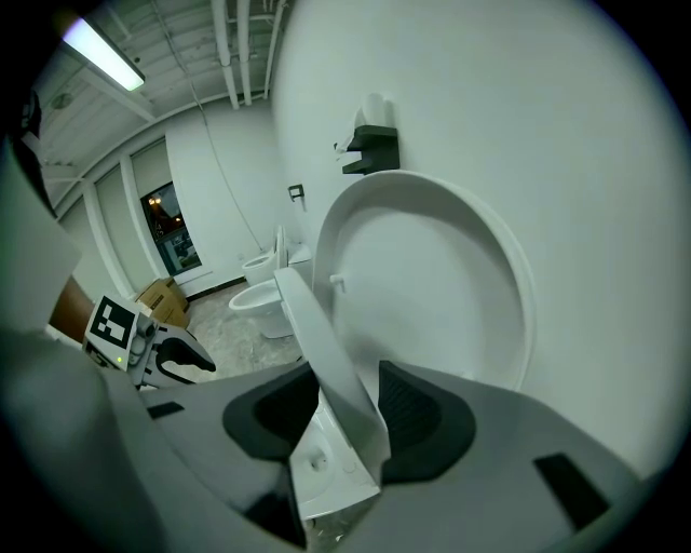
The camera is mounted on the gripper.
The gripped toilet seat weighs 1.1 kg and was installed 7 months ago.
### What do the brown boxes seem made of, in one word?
Cardboard

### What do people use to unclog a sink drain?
A plunger

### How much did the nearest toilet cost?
Can't tell from the photo

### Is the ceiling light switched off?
No, it's lit

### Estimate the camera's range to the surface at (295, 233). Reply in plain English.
Looking through the camera, the surface at (295, 233) is about 2412 millimeters away.

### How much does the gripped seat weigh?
1.1 kg

